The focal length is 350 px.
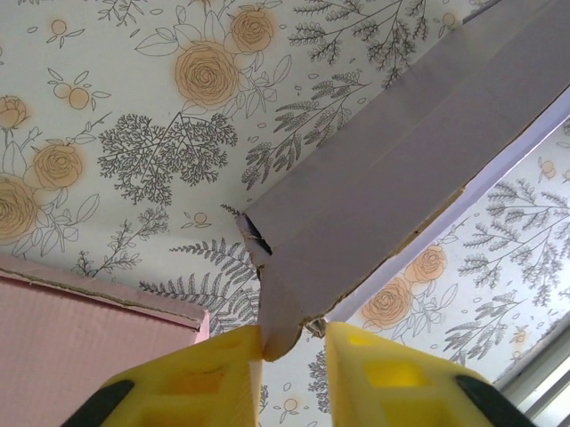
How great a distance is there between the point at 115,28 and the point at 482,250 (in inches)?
11.45

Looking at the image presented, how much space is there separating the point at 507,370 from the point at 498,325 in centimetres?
3.8

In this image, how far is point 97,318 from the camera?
0.612 feet

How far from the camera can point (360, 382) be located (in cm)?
6.3

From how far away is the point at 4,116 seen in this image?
7.98 inches

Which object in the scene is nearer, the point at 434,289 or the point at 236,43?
the point at 236,43

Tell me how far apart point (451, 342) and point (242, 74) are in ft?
0.798

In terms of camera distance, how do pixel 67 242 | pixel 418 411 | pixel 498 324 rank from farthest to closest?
1. pixel 498 324
2. pixel 67 242
3. pixel 418 411

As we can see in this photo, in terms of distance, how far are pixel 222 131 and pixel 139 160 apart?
2.16 inches

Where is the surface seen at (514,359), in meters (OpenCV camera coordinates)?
(0.176, 0.114, 0.267)

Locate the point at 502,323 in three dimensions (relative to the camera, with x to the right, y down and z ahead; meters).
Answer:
(0.165, 0.084, 0.264)

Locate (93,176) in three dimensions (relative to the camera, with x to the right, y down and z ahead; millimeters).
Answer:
(-120, -23, 212)

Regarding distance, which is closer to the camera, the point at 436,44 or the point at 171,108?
the point at 171,108

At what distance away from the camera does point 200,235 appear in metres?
0.225

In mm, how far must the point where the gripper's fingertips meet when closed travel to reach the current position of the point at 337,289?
18

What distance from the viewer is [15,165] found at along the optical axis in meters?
0.205

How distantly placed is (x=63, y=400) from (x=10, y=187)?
127 millimetres

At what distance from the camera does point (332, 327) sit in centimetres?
8.7

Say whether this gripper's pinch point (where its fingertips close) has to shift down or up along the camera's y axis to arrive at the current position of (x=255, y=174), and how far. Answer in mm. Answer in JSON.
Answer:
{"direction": "up", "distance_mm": 60}

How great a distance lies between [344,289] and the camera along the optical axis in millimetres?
96

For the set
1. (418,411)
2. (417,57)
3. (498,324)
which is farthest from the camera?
(498,324)

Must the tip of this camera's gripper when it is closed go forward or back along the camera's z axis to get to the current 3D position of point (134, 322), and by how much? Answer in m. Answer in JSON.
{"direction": "forward", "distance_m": 0.096}

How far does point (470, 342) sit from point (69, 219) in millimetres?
292

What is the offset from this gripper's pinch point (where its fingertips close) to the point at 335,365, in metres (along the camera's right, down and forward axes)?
(0.009, 0.000, -0.014)

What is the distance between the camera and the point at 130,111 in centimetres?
21.3

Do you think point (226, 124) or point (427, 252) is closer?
point (226, 124)

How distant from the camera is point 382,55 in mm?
236
